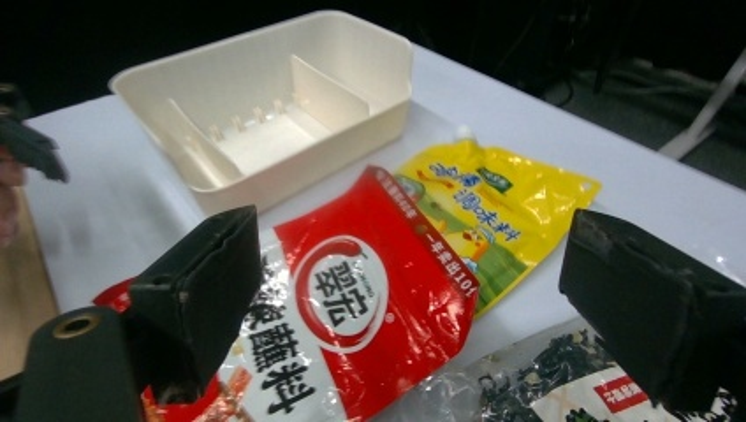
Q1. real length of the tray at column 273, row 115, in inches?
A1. 9.8

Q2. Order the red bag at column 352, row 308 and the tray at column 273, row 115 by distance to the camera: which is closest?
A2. red bag

